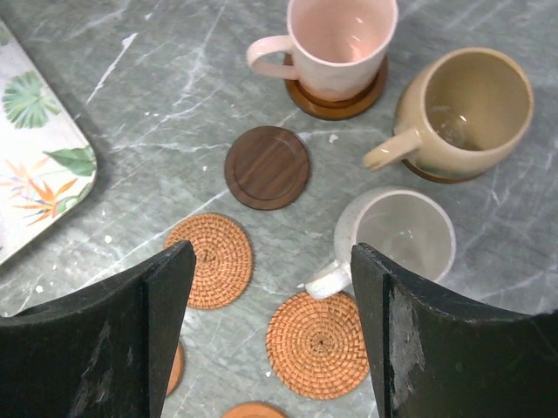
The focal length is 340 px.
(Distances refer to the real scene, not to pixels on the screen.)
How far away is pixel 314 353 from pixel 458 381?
30.0 cm

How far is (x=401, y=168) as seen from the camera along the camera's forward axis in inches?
13.95

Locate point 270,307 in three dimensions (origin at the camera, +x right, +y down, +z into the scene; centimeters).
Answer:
(-1.5, 10.4, 35.1)

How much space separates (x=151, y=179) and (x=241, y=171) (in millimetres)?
102

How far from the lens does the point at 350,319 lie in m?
0.34

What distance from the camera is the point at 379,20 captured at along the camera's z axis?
0.29 metres

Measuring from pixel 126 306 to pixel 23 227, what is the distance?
0.38 m

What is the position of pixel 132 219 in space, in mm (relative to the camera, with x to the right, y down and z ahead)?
(-166, 14, 372)

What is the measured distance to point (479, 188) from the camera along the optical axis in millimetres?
346

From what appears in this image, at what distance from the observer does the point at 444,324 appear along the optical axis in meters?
0.06

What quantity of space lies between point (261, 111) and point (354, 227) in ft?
0.59

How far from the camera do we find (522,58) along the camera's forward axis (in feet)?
1.16

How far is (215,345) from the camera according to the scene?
1.153 feet

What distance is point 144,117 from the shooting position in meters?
0.38

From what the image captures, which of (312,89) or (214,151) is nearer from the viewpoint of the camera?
(312,89)

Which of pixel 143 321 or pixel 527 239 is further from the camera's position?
pixel 527 239

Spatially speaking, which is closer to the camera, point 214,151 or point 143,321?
point 143,321
